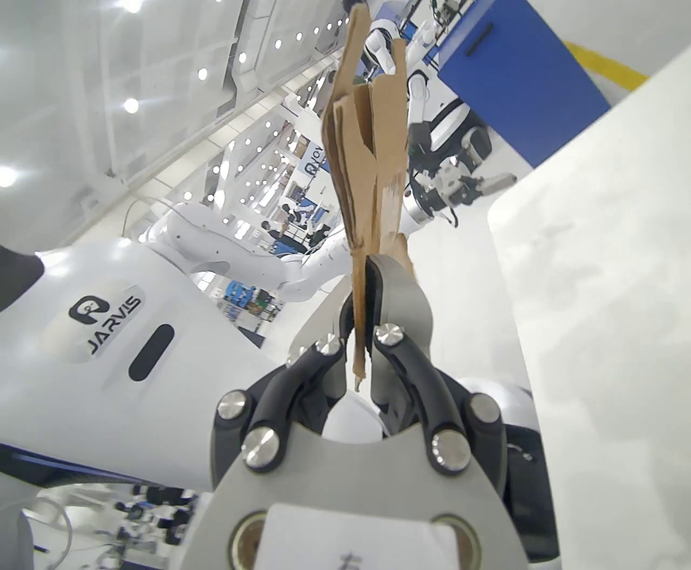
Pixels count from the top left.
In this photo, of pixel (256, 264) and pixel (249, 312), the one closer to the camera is pixel (256, 264).
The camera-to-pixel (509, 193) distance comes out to 23.8 inches.
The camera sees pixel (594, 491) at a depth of 9.8 inches.
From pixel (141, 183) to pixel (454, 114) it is 197.8 inches.
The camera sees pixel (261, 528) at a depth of 1.9 inches.
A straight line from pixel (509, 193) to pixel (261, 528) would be 28.5 inches long.
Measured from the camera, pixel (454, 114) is 81.4 inches away.
